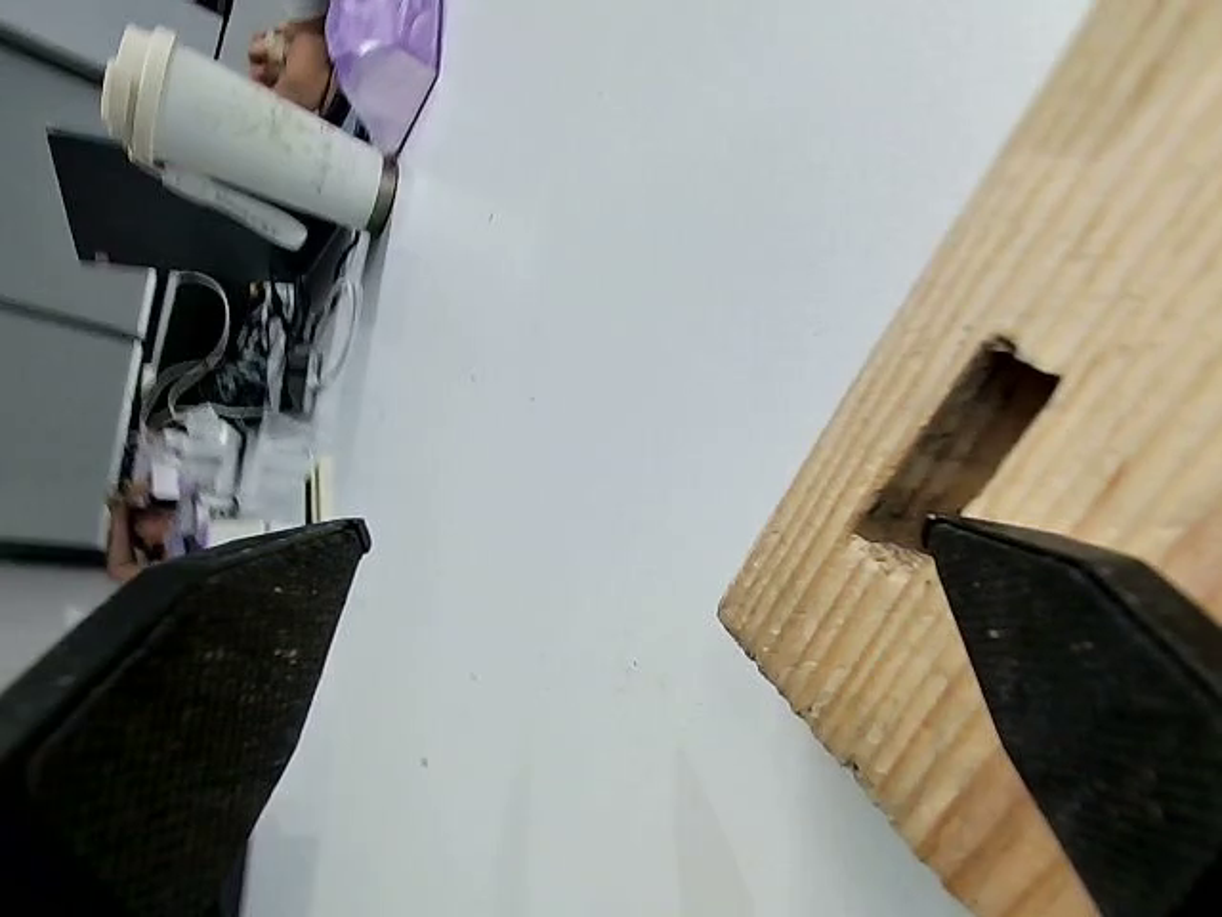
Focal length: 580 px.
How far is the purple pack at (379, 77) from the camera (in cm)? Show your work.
Real span ≈ 8.1 cm
Edge pixels: (337, 77), (436, 77)
Span in pixels = 436 − 337 = 99 px
Distance = focal length × real span ÷ span in pixels = 580 × 8.1 ÷ 99 = 47.5 cm
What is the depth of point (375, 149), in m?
0.494
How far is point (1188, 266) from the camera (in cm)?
7.9
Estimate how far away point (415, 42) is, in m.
0.443
